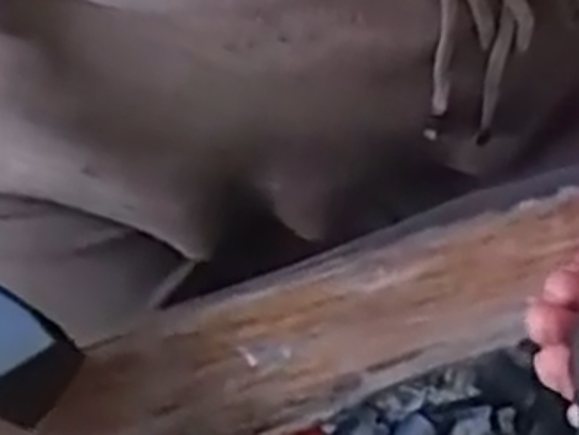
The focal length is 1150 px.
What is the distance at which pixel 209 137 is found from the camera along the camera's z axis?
41.6 cm

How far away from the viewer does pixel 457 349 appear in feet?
1.223

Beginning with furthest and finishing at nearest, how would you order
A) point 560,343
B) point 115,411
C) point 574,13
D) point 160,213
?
point 160,213
point 574,13
point 115,411
point 560,343

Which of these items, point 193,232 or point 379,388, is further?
point 193,232

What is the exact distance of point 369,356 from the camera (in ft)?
1.224

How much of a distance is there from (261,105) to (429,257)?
0.254 ft

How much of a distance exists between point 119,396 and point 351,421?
7.6 centimetres

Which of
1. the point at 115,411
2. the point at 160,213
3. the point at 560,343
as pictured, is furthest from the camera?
the point at 160,213

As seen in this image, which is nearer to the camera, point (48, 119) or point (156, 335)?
point (156, 335)

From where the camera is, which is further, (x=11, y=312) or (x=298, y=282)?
(x=298, y=282)

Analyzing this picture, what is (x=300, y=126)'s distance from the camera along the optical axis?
413mm

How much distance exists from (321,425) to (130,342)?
0.068m

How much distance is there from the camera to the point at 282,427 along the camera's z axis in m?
0.375

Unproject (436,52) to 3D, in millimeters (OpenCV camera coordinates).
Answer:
(49, -55, 383)

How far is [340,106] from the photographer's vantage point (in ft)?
1.321

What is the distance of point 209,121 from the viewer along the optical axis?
40.4 centimetres

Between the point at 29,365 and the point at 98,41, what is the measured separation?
4.22 inches

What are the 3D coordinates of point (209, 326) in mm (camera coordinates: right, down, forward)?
(-26, 36, 378)

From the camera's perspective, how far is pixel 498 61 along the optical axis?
40.4 cm

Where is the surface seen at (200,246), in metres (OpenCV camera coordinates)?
(-0.037, 0.012, 0.481)

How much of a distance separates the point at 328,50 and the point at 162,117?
6.9 centimetres

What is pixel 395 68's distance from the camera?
0.387 meters

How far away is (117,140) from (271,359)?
10.8 centimetres
